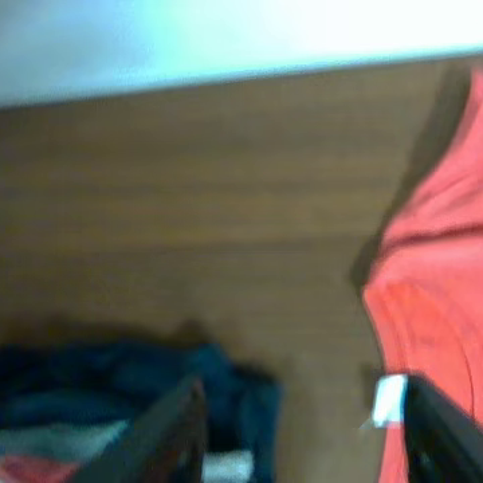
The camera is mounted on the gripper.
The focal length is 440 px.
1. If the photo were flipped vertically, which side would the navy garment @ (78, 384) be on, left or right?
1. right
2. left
2
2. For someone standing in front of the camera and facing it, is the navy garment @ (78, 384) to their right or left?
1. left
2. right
2
